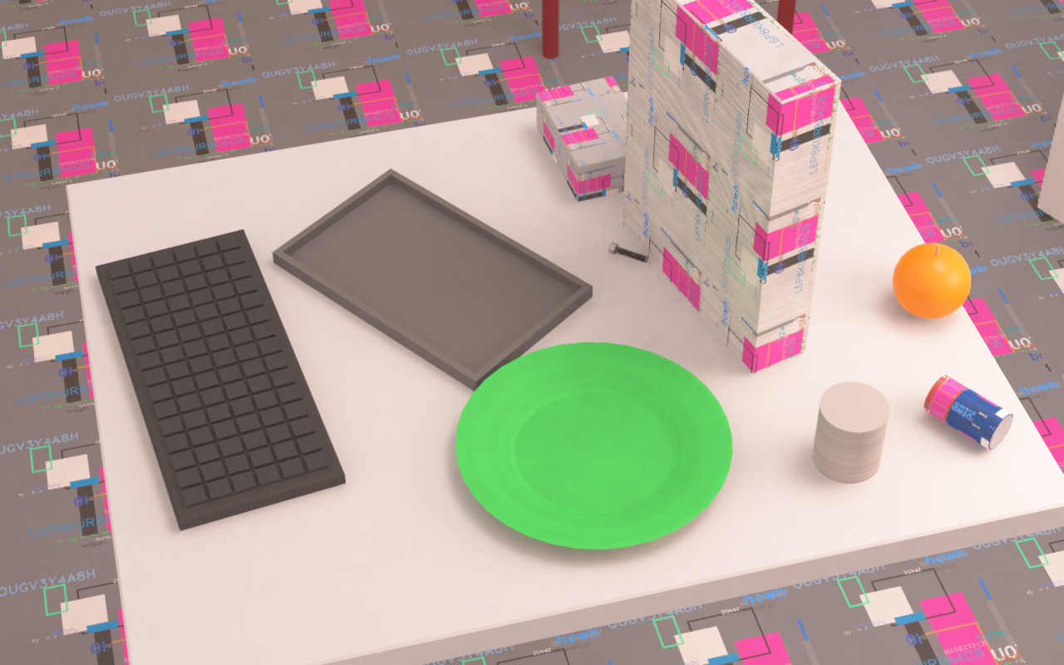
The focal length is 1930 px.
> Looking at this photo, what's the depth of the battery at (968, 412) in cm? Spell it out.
one hundred forty-nine centimetres
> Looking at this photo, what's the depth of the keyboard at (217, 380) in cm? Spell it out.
one hundred fifty-four centimetres
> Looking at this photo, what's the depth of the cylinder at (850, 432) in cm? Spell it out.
one hundred forty-four centimetres
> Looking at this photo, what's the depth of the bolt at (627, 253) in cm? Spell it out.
one hundred sixty-six centimetres
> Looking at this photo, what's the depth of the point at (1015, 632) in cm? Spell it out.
two hundred thirty-six centimetres
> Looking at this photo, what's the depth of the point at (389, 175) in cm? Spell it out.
one hundred seventy-two centimetres
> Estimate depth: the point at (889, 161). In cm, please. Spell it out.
three hundred centimetres
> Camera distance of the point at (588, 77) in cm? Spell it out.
three hundred fifteen centimetres
